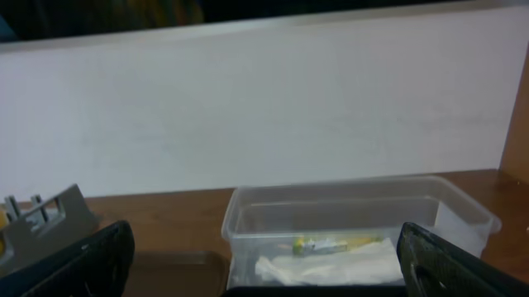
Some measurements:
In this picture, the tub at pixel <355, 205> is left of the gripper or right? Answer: Right
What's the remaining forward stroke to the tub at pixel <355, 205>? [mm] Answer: Approx. 275 millimetres
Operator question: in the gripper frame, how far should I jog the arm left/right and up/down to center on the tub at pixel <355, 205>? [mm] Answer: 146 millimetres right; 189 millimetres down
